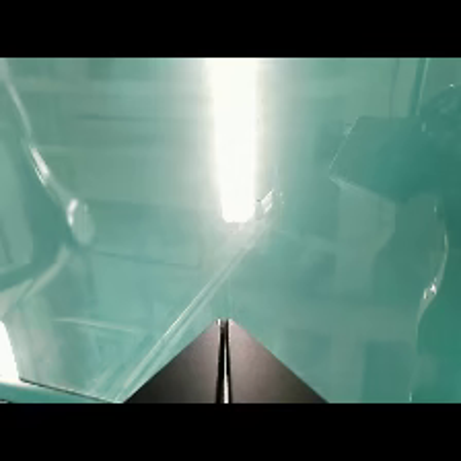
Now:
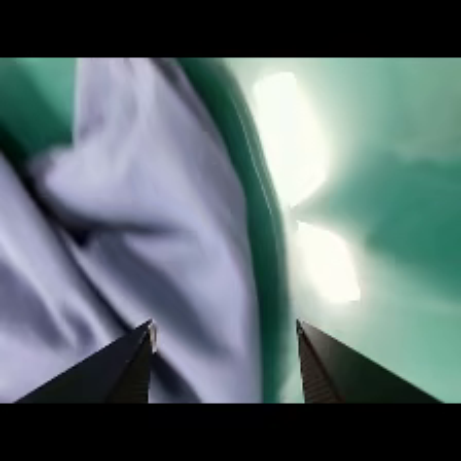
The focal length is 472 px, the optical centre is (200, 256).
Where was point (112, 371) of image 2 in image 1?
on the gripper
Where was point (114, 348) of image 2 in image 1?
on the gripper
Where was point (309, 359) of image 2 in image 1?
on the gripper
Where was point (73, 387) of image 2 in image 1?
on the gripper
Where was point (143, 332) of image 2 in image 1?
on the gripper
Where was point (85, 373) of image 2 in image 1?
on the gripper
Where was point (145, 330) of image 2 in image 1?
on the gripper
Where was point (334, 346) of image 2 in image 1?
on the gripper
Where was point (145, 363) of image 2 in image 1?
on the gripper
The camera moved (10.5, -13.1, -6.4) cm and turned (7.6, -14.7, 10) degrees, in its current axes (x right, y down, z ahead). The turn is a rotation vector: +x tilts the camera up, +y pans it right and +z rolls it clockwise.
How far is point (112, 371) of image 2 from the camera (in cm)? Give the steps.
Same point in image 1: it moves with the camera, so can't triangulate
Estimated depth ≈ 14.9 cm
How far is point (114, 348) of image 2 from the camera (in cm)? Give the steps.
Same point in image 1: it moves with the camera, so can't triangulate
Estimated depth ≈ 16.6 cm
